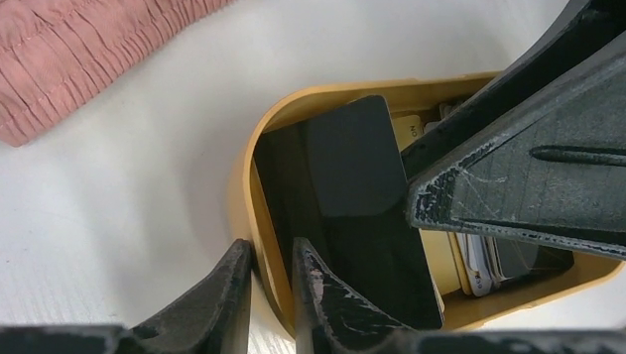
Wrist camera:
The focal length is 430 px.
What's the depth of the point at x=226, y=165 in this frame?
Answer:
18.5 centimeters.
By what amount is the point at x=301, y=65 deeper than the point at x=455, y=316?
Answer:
3.5 centimeters.
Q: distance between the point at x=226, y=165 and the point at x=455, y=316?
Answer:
11.4 centimeters.
